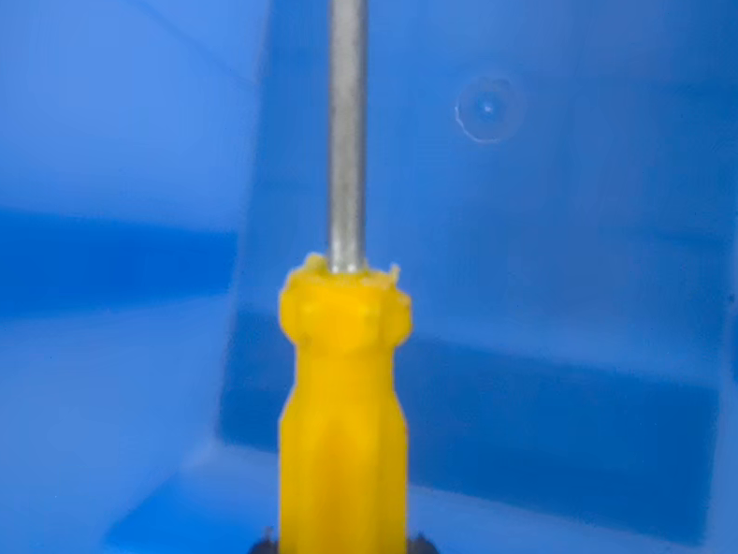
distant one of the spot at (123, 322), the spot at (560, 492) = the spot at (560, 492)
distant one of the spot at (100, 197), the spot at (488, 281) = the spot at (488, 281)
estimated 3D distance, the spot at (566, 542) to the spot at (488, 281) = 6.2 centimeters
viewer distance to the spot at (566, 542) = 15.9 centimeters
3D distance between the spot at (100, 197) and the spot at (123, 322) = 2.5 centimeters
depth to the spot at (672, 23) = 15.5 centimeters
